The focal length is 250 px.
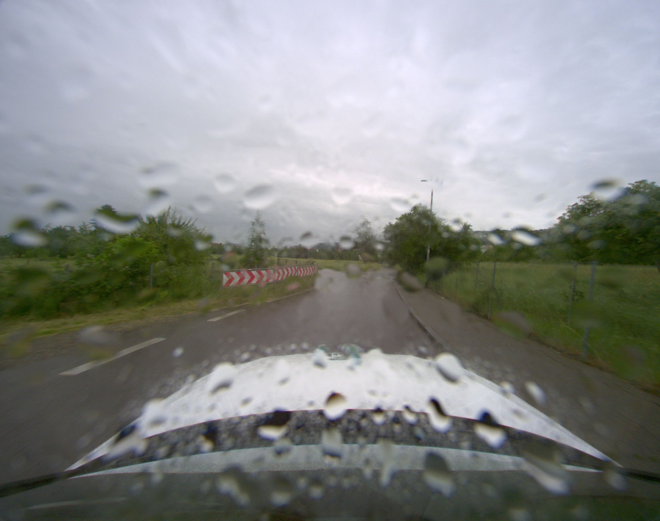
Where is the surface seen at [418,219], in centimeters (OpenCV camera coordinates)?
(711, -334, 2098)

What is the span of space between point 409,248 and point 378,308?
1355 centimetres

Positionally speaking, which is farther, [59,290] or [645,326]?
[59,290]

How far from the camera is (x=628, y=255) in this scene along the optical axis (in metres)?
6.75

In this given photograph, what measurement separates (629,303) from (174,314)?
1158 centimetres

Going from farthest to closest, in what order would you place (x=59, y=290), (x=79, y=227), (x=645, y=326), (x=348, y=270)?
(x=79, y=227) → (x=348, y=270) → (x=59, y=290) → (x=645, y=326)

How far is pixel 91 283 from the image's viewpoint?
23.2ft

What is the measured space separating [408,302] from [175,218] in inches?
970

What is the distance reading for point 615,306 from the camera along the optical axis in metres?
4.88

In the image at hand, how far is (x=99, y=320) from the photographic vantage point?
6.02m

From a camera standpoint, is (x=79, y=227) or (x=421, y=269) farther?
(x=79, y=227)

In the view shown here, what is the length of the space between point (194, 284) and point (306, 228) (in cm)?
2605

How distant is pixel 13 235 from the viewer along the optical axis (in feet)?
218

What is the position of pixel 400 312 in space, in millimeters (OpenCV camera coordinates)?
(1986, 1586, 7455)

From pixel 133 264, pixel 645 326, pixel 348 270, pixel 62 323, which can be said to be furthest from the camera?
pixel 348 270

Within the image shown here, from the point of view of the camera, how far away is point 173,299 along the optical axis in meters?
8.30

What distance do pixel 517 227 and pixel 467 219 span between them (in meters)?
42.7

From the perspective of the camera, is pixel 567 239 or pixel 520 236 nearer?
pixel 567 239

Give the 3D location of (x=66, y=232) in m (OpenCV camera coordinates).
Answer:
(-65.45, -6.47, 60.37)

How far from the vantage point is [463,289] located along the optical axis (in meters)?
8.31

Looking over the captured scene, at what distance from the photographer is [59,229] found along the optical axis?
196 ft

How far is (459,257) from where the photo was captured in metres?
19.7

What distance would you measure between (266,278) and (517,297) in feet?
29.4
